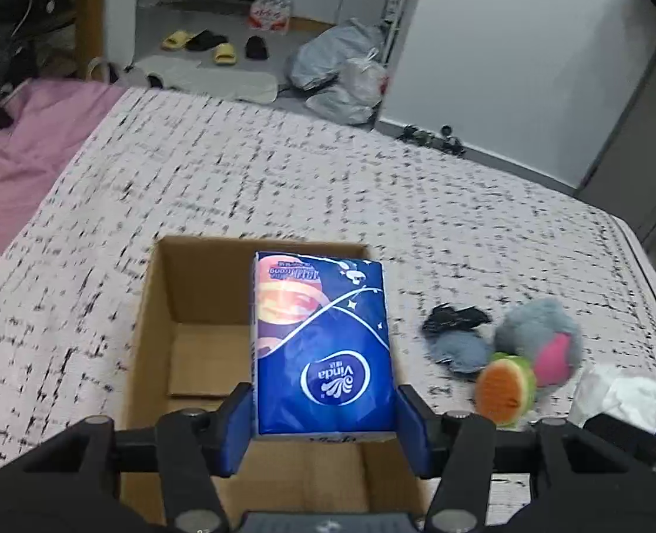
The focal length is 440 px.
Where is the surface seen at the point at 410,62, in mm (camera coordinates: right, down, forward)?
(292, -734, 1434)

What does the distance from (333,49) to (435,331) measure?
1.526m

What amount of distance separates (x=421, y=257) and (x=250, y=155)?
26.1cm

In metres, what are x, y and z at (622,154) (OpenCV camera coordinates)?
(1.129, -0.445, 1.367)

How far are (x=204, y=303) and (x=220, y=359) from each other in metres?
0.046

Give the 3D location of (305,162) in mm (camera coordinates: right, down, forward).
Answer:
(-30, -141, 580)

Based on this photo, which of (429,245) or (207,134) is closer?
(429,245)

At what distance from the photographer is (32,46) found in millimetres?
990

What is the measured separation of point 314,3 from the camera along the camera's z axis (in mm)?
2338

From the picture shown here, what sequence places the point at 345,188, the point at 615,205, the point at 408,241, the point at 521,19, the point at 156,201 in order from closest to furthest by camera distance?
the point at 156,201 → the point at 408,241 → the point at 345,188 → the point at 521,19 → the point at 615,205

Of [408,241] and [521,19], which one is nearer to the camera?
[408,241]

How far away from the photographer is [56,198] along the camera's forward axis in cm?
44.4

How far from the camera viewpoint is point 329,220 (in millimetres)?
497

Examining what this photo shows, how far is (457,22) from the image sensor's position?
129.8 cm

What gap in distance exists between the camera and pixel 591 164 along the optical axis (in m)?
1.572

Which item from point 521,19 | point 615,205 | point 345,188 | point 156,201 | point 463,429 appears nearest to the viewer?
point 463,429

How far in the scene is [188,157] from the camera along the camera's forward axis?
0.534 meters

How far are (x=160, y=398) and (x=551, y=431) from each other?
0.259 m

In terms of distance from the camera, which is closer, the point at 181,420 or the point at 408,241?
the point at 181,420

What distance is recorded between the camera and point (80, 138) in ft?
1.730

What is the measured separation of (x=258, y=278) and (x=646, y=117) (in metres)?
1.715

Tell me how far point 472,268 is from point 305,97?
1425 millimetres

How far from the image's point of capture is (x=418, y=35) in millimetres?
1357
